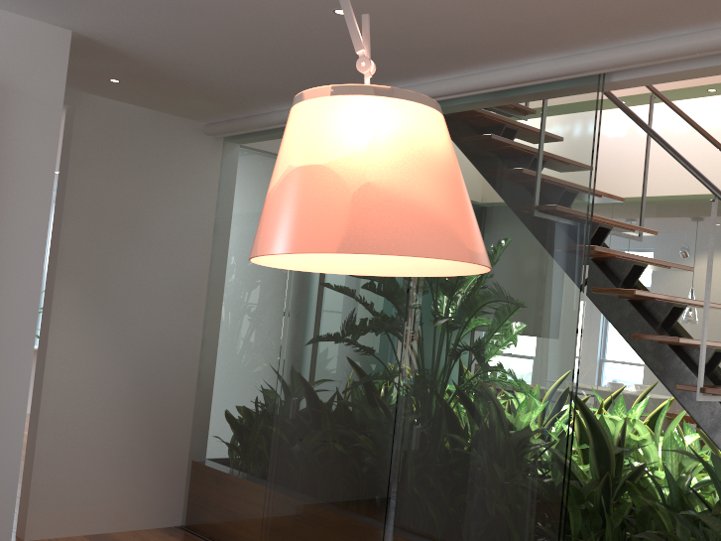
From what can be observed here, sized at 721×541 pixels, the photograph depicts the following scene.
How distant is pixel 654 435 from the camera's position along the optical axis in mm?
4782

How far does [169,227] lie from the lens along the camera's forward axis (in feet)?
16.7

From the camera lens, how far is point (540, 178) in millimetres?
3354

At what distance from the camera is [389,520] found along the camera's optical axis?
3789 mm

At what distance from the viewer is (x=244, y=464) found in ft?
15.6

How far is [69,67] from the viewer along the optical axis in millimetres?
4258

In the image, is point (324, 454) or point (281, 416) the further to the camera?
point (281, 416)

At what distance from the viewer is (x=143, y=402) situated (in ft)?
16.4

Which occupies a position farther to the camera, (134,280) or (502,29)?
(134,280)

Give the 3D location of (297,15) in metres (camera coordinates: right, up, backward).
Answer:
(-0.22, 0.90, -3.12)

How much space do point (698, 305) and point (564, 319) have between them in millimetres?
751

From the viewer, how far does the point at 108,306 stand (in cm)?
487

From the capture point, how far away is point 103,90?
466cm

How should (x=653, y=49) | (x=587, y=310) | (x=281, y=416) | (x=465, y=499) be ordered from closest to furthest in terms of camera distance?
(x=653, y=49) < (x=465, y=499) < (x=281, y=416) < (x=587, y=310)

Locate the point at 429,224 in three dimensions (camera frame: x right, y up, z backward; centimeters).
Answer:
(9, 6, -115)

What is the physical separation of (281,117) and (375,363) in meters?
1.44

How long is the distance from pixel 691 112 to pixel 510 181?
8.39ft

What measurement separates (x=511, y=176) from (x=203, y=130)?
2342 mm

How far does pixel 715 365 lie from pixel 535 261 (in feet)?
2.82

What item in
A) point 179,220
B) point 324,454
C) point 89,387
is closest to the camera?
point 324,454

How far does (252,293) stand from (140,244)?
695 millimetres

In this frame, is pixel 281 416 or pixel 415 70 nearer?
pixel 415 70

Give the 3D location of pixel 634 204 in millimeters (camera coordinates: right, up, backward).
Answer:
(1854, 444, -5862)
